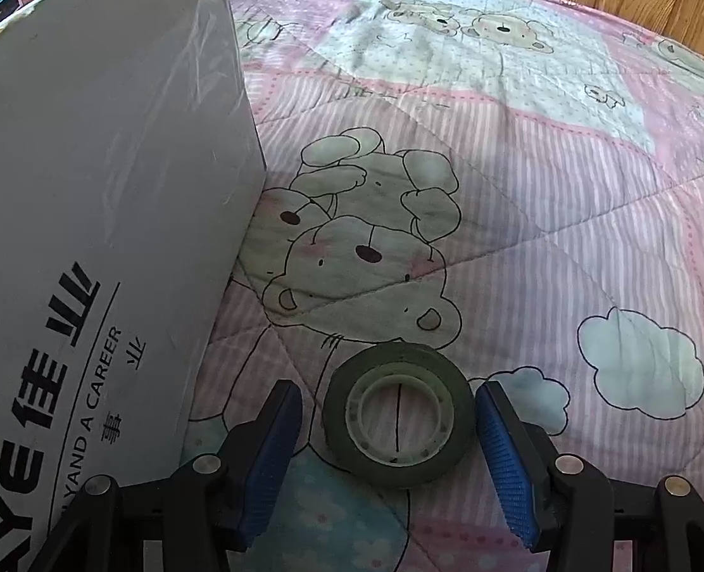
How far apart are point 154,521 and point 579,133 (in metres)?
0.262

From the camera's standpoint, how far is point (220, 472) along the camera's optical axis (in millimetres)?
74

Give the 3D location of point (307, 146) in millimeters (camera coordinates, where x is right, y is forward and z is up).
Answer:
(-24, 192, 72)

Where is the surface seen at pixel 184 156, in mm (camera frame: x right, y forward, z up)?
(-50, 103, 38)

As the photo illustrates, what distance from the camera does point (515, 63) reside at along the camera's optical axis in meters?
0.236

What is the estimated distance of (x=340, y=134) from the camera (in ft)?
0.642

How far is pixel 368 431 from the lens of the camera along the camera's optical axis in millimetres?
120

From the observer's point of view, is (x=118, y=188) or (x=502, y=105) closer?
(x=118, y=188)

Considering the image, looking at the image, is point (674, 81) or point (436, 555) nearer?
point (436, 555)

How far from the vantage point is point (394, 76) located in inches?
8.81

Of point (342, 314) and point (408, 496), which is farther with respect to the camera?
point (342, 314)

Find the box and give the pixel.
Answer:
(40,251)

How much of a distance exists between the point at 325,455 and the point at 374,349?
0.039 metres

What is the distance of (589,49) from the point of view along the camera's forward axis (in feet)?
0.847

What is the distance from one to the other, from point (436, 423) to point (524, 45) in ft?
0.983

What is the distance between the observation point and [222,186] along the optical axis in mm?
133

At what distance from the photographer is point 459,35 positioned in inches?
10.17

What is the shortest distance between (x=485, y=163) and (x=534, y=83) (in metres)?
0.105

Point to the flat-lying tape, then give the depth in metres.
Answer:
(397, 413), 0.124 metres
